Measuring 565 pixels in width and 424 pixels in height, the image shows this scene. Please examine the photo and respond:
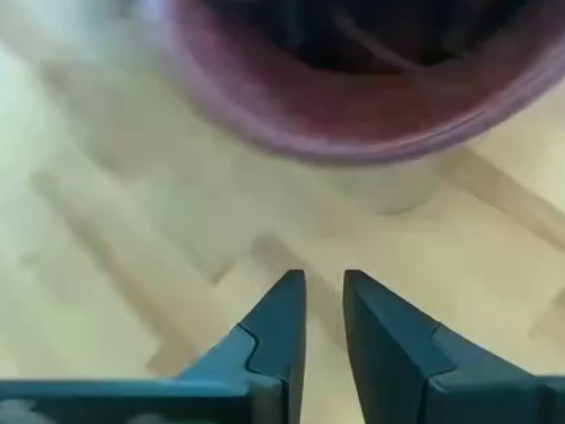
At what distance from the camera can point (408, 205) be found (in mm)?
218

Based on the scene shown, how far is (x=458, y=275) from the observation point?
0.203m

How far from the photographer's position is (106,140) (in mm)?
281

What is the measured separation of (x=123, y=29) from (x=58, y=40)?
0.055m

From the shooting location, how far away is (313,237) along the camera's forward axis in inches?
8.93

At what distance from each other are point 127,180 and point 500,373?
9.81 inches

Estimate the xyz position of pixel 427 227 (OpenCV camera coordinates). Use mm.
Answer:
(73, 8, 213)

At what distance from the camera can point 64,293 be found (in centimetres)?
25.8

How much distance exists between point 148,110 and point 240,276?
12.8 centimetres

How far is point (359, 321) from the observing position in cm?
8.7

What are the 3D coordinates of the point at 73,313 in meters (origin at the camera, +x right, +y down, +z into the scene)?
(-0.123, 0.060, 0.253)

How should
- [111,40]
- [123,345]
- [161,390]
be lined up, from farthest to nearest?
[111,40] → [123,345] → [161,390]

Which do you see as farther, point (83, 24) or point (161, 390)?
point (83, 24)

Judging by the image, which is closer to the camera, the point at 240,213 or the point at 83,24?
the point at 240,213

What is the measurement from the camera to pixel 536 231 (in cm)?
19.9

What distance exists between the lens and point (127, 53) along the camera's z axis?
0.296 meters

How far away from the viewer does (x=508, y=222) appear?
0.667 ft

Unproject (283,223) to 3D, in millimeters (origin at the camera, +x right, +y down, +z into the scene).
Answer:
(1, 7, 233)

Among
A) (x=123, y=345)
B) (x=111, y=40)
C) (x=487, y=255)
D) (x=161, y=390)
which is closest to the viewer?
(x=161, y=390)

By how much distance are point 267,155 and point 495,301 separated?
0.463 ft

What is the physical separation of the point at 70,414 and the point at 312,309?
190 millimetres
